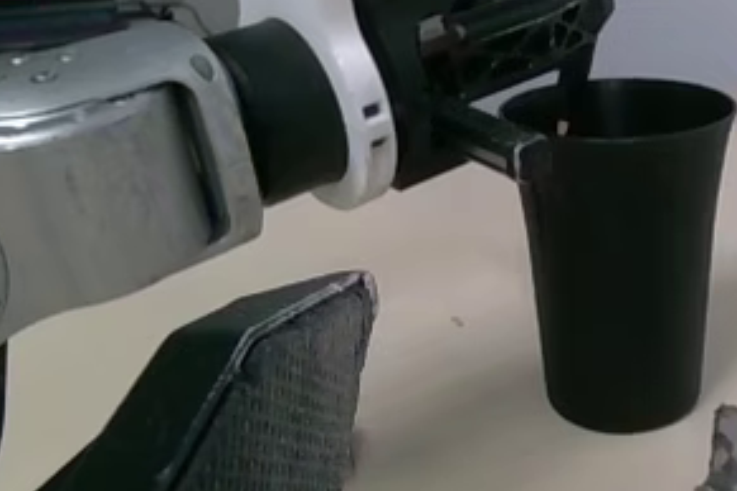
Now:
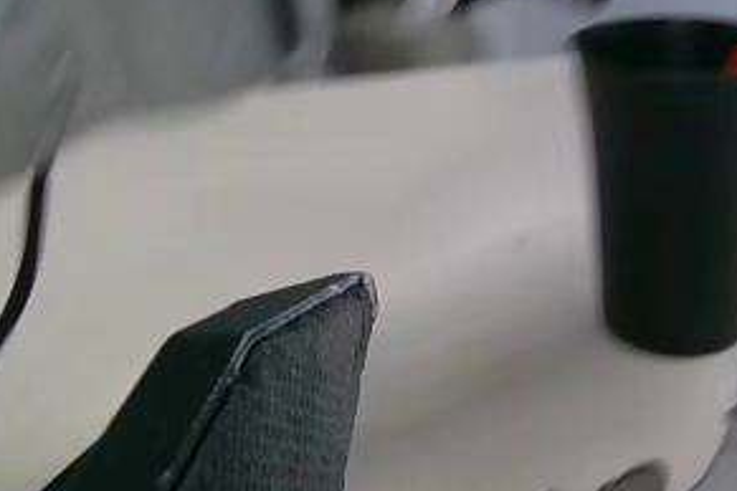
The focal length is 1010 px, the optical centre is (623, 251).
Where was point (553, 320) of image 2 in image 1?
[498, 404]
